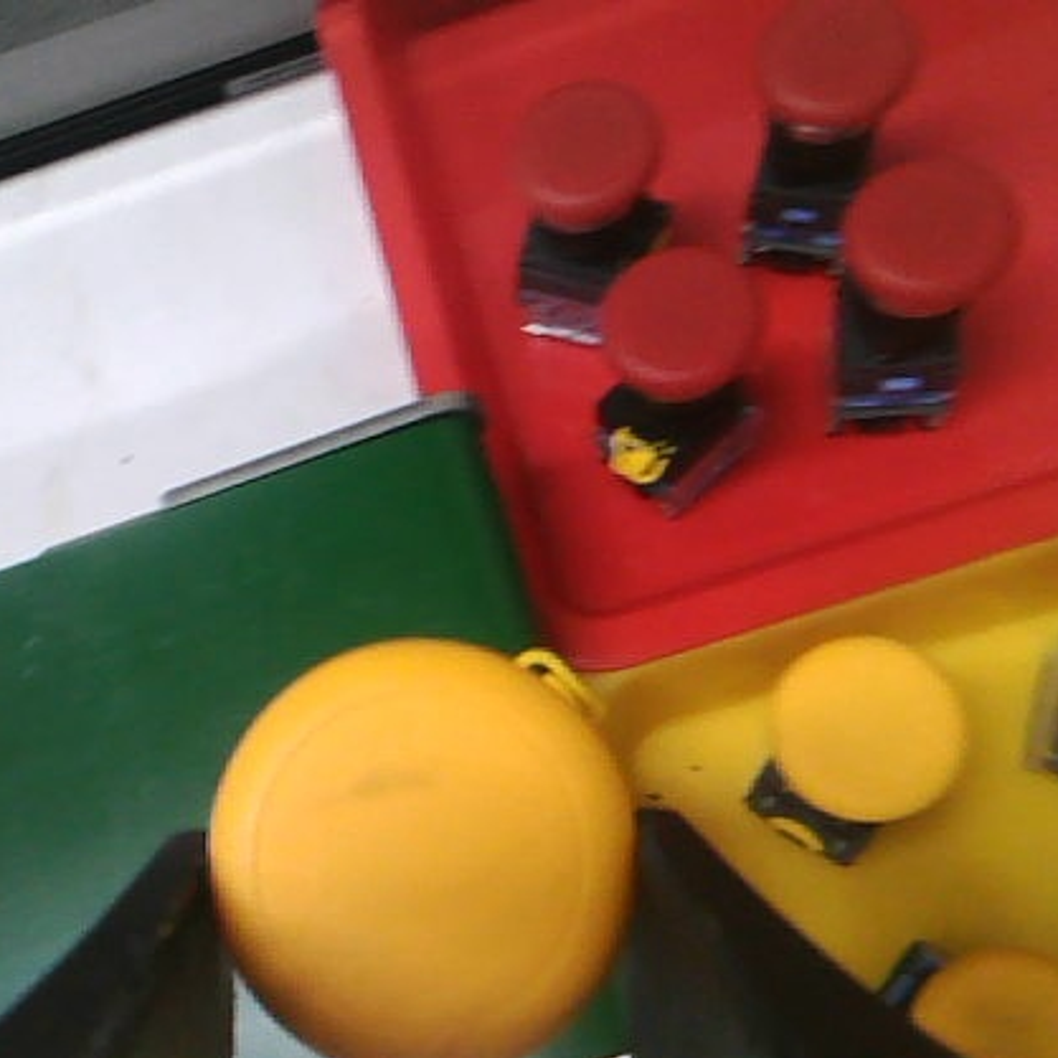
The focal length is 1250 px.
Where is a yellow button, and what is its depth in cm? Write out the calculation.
Location: (422, 825)
Endpoints: (211, 860), (630, 860)
Span in pixels = 630 - 211 = 419 px
True span: about 3.5 cm
Distance = focal length * true span / span in pixels = 1250 * 3.5 / 419 = 10.4 cm
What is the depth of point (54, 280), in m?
0.419
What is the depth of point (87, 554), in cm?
30.4
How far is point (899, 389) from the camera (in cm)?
32.3
